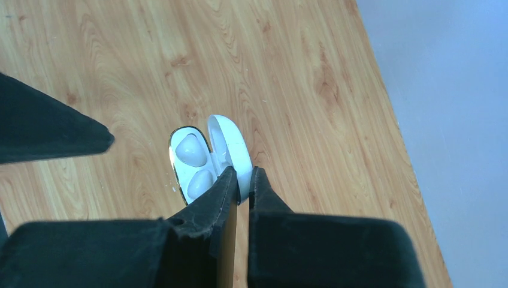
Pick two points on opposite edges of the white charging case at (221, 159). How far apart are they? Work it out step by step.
Physical size ≈ 4.2 cm
Opposite edges: (175, 174), (247, 151)
Size in the image = √((247 − 175)² + (174 − 151)²) = 76 px
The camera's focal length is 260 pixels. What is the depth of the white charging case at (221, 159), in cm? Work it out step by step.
Depth = focal length × physical size ÷ size in the image = 260 × 4.2 ÷ 76 = 14.4 cm
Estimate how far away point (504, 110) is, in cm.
39.9
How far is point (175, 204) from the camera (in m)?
0.401
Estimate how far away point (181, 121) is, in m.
0.419
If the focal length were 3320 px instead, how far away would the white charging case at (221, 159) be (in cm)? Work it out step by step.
Depth = focal length × physical size ÷ size in the image = 3320 × 4.2 ÷ 76 = 183.5 cm
